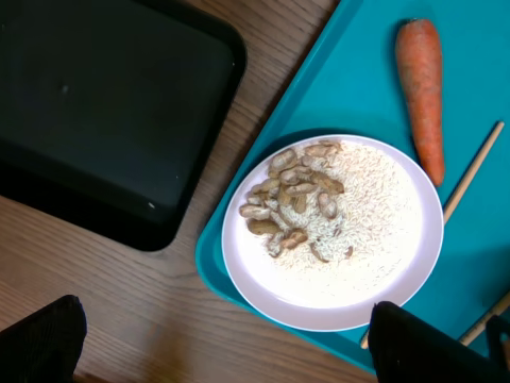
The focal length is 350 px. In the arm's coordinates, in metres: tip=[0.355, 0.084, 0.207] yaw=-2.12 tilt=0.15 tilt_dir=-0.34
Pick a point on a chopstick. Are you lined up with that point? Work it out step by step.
Chopstick: pixel (466, 180)
Where the gripper would land: (235, 156)
Gap right in the picture ≈ 0.194 m
Gap up in the picture ≈ -0.015 m
Picture right, in the arm's axes = (cos(yaw), sin(yaw)) = (cos(-2.12), sin(-2.12)) = (-0.522, -0.853)
Picture up, in the arm's axes = (-sin(yaw), cos(yaw)) = (0.853, -0.522)
Move = gap right × picture right + gap up × picture up = 0.194 × (-0.522, -0.853) + (-0.015) × (0.853, -0.522) = (-0.114, -0.158) m
Target = tip + move = (0.355, 0.084) + (-0.114, -0.158) = (0.241, -0.074) m
Distance to move = √((-0.114)² + (-0.158)²) = 0.195 m
Lined up (within 0.02 m)? 0.195 ≥ 0.02, so no
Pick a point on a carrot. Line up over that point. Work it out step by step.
Carrot: pixel (417, 43)
Where the gripper would land: (235, 156)
Gap right in the picture ≈ 0.125 m
Gap up in the picture ≈ 0.088 m
Picture right, in the arm's axes = (cos(yaw), sin(yaw)) = (cos(-2.12), sin(-2.12)) = (-0.522, -0.853)
Picture up, in the arm's axes = (-sin(yaw), cos(yaw)) = (0.853, -0.522)
Move = gap right × picture right + gap up × picture up = 0.125 × (-0.522, -0.853) + 0.088 × (0.853, -0.522) = (0.010, -0.153) m
Target = tip + move = (0.355, 0.084) + (0.010, -0.153) = (0.365, -0.069) m
Distance to move = √(0.010² + (-0.153)²) = 0.153 m
Lined up before moving (within 0.02 m)? 0.153 ≥ 0.02, so no
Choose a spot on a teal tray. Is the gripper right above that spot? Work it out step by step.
Teal tray: pixel (502, 35)
Where the gripper would land: (235, 156)
Gap right in the picture ≈ 0.196 m
Gap up in the picture ≈ 0.097 m
Picture right, in the arm's axes = (cos(yaw), sin(yaw)) = (cos(-2.12), sin(-2.12)) = (-0.522, -0.853)
Picture up, in the arm's axes = (-sin(yaw), cos(yaw)) = (0.853, -0.522)
Move = gap right × picture right + gap up × picture up = 0.196 × (-0.522, -0.853) + 0.097 × (0.853, -0.522) = (-0.020, -0.218) m
Target = tip + move = (0.355, 0.084) + (-0.020, -0.218) = (0.335, -0.134) m
Distance to move = √((-0.020)² + (-0.218)²) = 0.219 m
Lined up (within 0.02 m)? 0.219 ≥ 0.02, so no
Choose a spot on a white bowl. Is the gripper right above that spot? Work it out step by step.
White bowl: pixel (310, 318)
Where the gripper would land: (235, 156)
Gap right in the picture ≈ 0.074 m
Gap up in the picture ≈ -0.152 m
Picture right, in the arm's axes = (cos(yaw), sin(yaw)) = (cos(-2.12), sin(-2.12)) = (-0.522, -0.853)
Picture up, in the arm's axes = (-sin(yaw), cos(yaw)) = (0.853, -0.522)
Move = gap right × picture right + gap up × picture up = 0.074 × (-0.522, -0.853) + (-0.152) × (0.853, -0.522) = (-0.168, 0.016) m
Target = tip + move = (0.355, 0.084) + (-0.168, 0.016) = (0.187, 0.100) m
Distance to move = √((-0.168)² + 0.016²) = 0.169 m
Lined up (within 0.02 m)? 0.169 ≥ 0.02, so no
